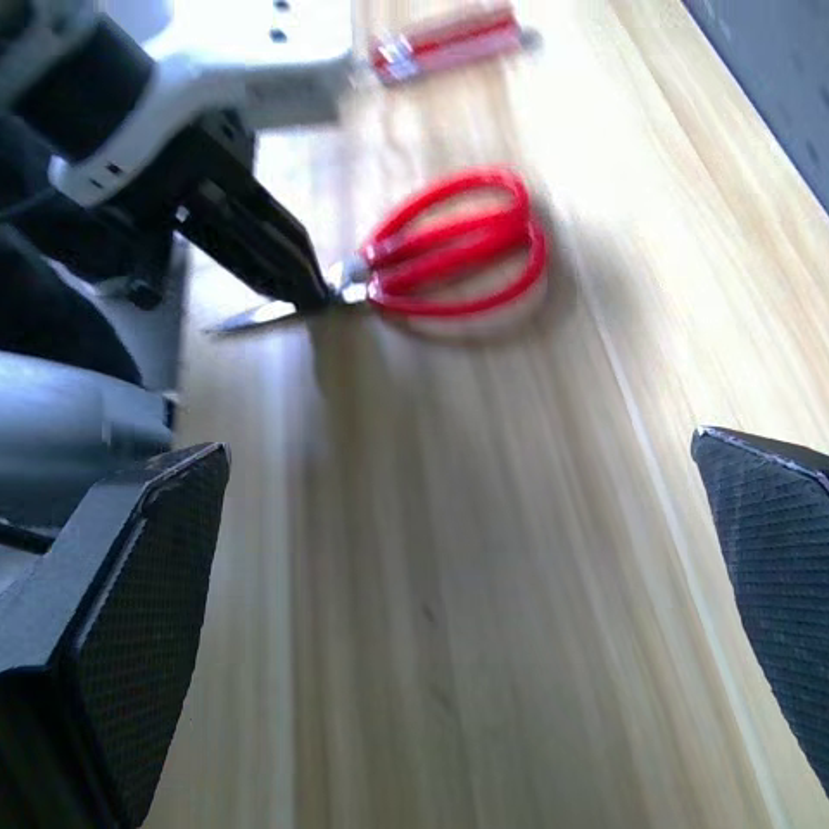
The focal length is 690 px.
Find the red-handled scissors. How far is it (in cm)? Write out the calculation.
Pixel: (401, 259)
Endpoints: (334, 298), (537, 219)
Size in pixels = sqrt((537 - 334)^2 + (298 - 219)^2) = 218 px
True size ≈ 9.7 cm
Depth = focal length * true size / size in pixels = 690 * 9.7 / 218 = 30.7 cm
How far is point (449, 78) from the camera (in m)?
0.382
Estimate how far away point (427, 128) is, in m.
0.365
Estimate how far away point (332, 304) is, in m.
0.315
